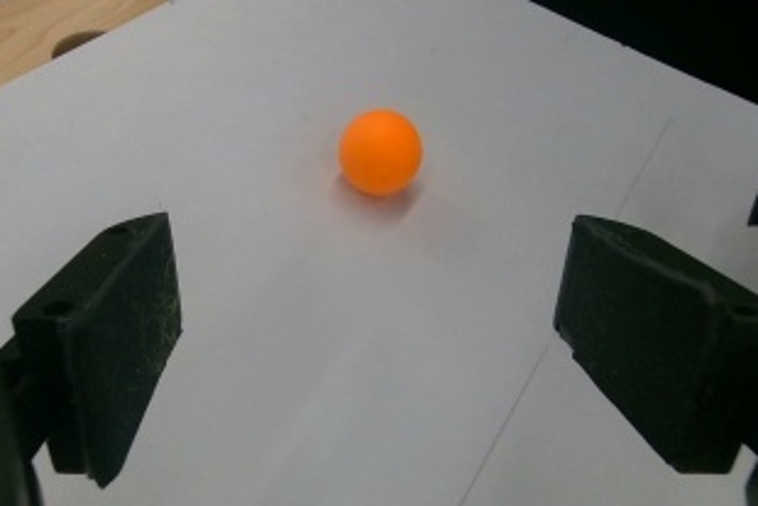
24 mm of clearance, enough for the orange ball?
No
What's the depth to the orange ball?
About 240 mm
